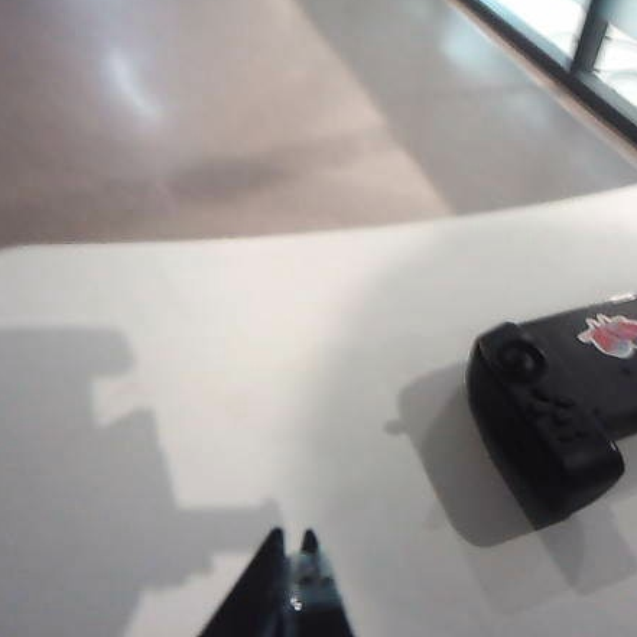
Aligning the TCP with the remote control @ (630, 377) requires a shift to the right.
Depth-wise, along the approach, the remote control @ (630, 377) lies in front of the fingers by 24.5 cm.
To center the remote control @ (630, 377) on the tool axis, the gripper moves 16.7 cm right and 14.8 cm down.
